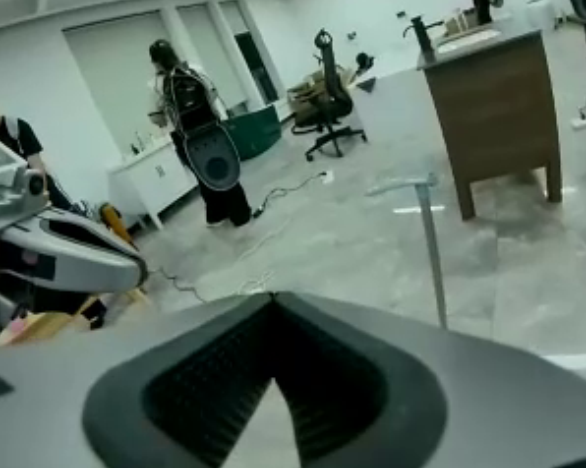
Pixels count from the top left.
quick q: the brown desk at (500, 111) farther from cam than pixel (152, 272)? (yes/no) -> No.
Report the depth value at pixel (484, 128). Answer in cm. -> 102.9
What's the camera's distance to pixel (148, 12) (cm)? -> 297.9
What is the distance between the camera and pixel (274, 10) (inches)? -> 183.3
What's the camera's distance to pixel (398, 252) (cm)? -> 138.5
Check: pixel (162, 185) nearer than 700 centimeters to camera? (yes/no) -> Yes.
